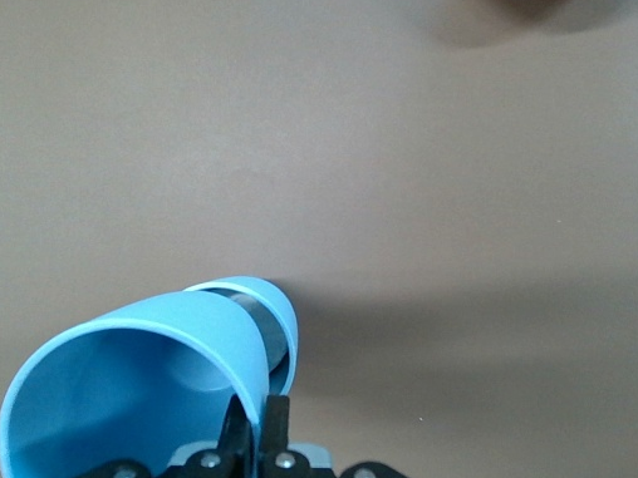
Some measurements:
the point at (x=83, y=142) depth estimate: 35 centimetres
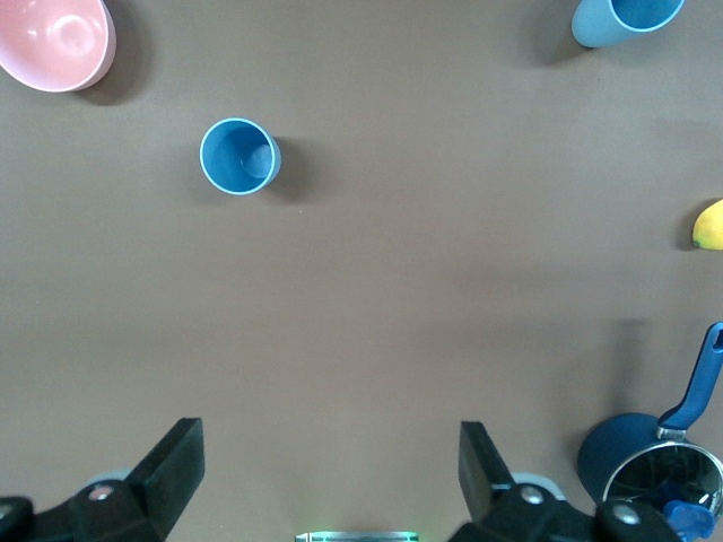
the point at (x=198, y=242) depth estimate: 58 centimetres
